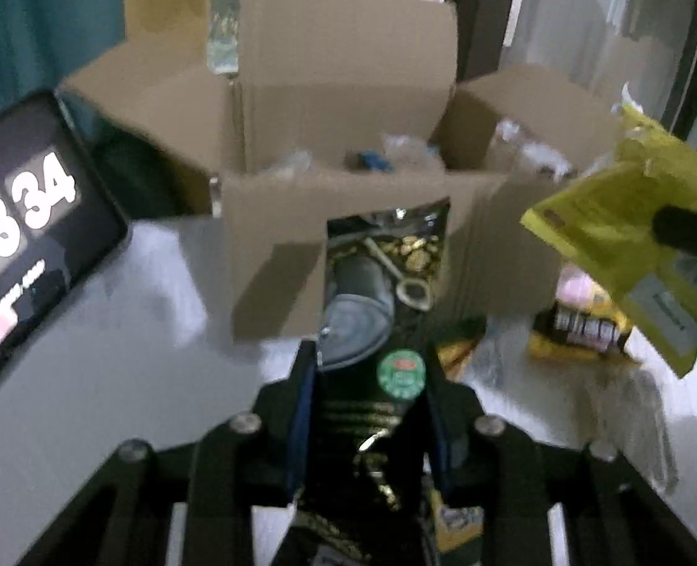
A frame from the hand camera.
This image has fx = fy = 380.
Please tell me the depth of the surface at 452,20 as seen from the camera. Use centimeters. 37.2 cm from the camera.
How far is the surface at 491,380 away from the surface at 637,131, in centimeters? Approximately 20.2 cm.
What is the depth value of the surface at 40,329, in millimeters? Depth: 243 mm.
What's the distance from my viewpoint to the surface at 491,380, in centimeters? Around 26.8 cm.
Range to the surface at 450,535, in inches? Estimated at 6.8 in.
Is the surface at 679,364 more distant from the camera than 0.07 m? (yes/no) Yes
